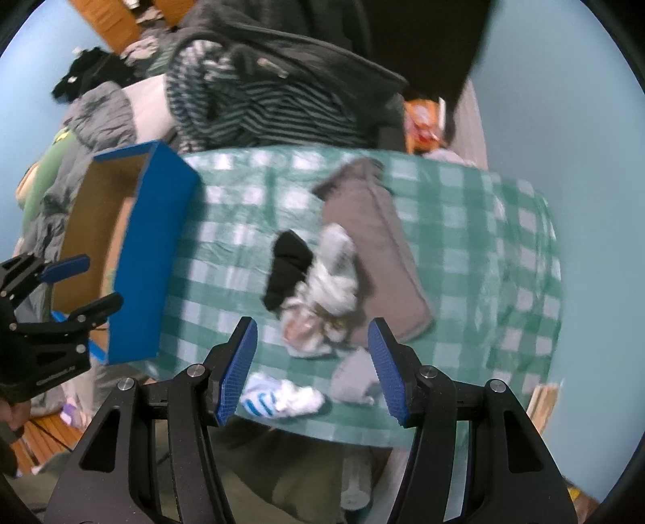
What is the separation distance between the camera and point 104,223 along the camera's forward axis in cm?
37.2

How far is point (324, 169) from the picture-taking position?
330mm

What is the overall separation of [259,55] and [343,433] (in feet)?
2.069

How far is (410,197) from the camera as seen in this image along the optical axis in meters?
0.303

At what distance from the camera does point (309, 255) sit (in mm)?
277

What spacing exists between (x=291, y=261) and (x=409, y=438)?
0.272 m

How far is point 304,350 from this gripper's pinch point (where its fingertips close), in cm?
15.0

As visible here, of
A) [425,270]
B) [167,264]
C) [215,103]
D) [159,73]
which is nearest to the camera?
[425,270]

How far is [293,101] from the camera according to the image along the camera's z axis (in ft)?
1.538

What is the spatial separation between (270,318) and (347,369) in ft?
0.381

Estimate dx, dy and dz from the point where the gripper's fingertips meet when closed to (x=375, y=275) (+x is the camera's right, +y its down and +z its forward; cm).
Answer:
(6.5, -2.1, 12.6)

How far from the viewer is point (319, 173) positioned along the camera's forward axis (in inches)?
12.98

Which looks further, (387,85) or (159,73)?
(159,73)

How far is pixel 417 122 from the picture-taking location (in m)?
0.716

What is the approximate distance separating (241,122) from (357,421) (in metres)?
0.622

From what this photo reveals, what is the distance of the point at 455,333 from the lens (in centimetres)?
25.8

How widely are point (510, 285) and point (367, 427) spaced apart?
0.261m

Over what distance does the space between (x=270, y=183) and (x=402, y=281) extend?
222mm

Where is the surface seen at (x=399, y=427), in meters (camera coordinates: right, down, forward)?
(0.109, 0.208, 0.246)

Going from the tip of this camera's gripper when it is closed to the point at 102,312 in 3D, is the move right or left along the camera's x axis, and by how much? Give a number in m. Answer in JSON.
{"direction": "left", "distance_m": 0.161}

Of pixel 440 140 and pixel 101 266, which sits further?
pixel 440 140

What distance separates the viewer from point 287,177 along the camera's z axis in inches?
13.25

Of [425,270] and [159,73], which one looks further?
[159,73]

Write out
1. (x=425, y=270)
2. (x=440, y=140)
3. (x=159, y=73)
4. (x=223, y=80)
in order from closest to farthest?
(x=425, y=270), (x=223, y=80), (x=440, y=140), (x=159, y=73)

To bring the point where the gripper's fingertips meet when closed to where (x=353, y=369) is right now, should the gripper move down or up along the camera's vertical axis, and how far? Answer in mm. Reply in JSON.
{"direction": "down", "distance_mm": 78}

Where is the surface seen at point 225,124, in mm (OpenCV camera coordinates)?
(-202, -318, 496)

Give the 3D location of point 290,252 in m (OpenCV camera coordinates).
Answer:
(-0.024, -0.009, 0.274)
